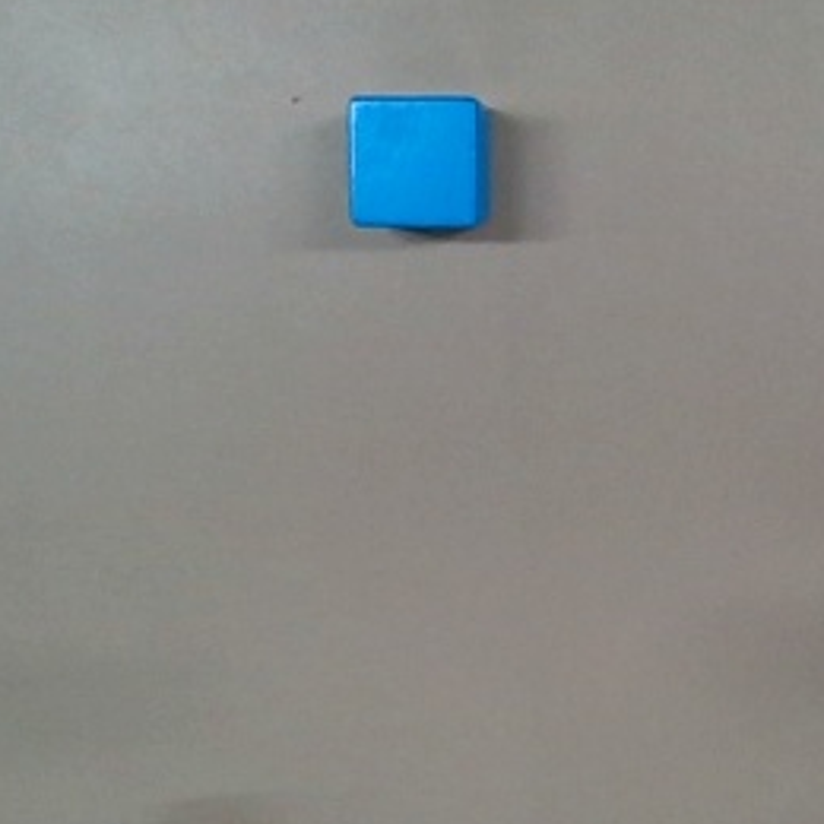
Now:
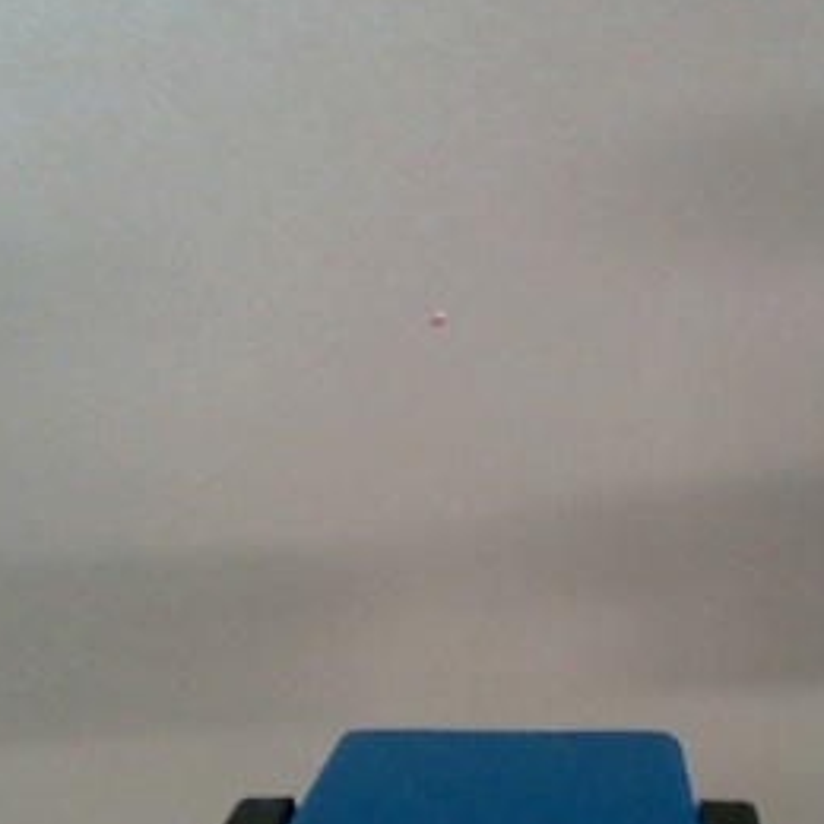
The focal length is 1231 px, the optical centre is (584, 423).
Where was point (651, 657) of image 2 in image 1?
[423, 326]
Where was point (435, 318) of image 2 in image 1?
[294, 102]
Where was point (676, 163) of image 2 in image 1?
[435, 11]
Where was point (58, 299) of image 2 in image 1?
[71, 86]
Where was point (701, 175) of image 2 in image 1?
[450, 19]
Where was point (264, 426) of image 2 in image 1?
[189, 168]
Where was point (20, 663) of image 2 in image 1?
[26, 326]
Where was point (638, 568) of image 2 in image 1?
[414, 265]
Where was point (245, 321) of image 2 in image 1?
[181, 102]
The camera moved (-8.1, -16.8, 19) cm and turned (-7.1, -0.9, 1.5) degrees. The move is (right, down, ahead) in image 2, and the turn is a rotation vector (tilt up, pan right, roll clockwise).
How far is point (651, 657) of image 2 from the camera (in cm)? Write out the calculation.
Same point in image 1: (423, 326)
Lens distortion: small
Corrected for the turn = (423, 326) rotated by (7.1, 0.9, -1.5) degrees = (435, 175)
Parallax in y = 175 − 657 = -482 px
Pixels from centre = 175 − 423 = -248 px
Depth = (focal length × move down − pixels from centre × move ahead) ÷ parallax = (1231 × (-16.8) − (-248) × 19) ÷ (-482) = (-20680.8 − (-4712)) ÷ (-482) = -15968.8 ÷ (-482) = 33.1 cm
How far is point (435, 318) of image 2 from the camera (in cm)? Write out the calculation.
Same point in image 1: (294, 102)
Lens distortion: small
Corrected for the turn = (294, 102) rotated by (7.1, 0.9, -1.5) degrees = (292, -58)
Parallax in y = -58 − 318 = -376 px
Pixels from centre = -58 − 423 = -481 px
Depth = (focal length × move down − pixels from centre × move ahead) ÷ parallax = (1231 × (-16.8) − (-481) × 19) ÷ (-376) = (-20680.8 − (-9139)) ÷ (-376) = -11541.8 ÷ (-376) = 30.7 cm
